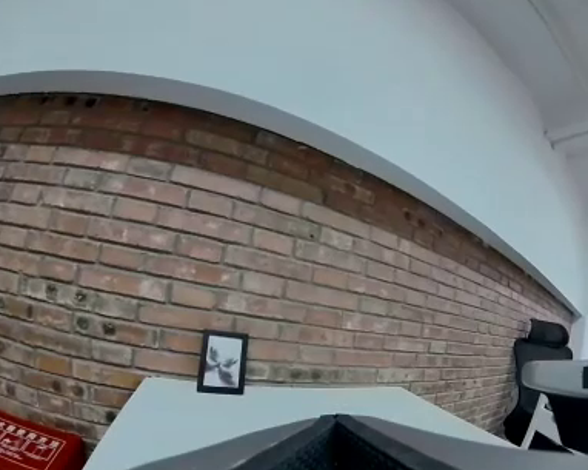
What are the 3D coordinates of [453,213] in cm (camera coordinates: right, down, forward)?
(58.8, -10.8, 76.4)

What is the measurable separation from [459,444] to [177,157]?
2.366 ft

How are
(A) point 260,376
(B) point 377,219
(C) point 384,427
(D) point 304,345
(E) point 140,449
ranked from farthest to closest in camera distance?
(B) point 377,219 > (D) point 304,345 > (A) point 260,376 > (E) point 140,449 > (C) point 384,427

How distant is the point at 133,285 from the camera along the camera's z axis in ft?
1.675

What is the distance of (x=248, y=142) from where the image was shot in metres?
0.668

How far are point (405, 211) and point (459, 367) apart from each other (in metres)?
0.746

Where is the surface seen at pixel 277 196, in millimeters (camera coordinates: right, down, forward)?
(-45, -107, 662)

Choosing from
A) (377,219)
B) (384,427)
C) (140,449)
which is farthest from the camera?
(377,219)

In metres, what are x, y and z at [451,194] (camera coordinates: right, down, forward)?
(0.526, -0.161, 0.697)

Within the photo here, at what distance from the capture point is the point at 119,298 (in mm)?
495

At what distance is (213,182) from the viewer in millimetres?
619

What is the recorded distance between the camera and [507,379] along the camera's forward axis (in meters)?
0.875

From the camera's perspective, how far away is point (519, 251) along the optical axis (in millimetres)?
837

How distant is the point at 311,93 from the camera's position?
58.7cm

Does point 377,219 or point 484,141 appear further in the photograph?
point 484,141

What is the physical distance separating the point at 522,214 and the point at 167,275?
1.551 meters

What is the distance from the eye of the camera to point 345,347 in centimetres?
62.8

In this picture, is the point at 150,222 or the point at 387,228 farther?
the point at 387,228

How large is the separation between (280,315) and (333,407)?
0.280 m

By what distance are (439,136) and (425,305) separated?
2.049 ft

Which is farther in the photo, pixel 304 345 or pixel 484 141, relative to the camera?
pixel 484 141

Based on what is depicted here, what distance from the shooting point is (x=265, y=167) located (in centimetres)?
66.8

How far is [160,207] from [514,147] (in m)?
1.680
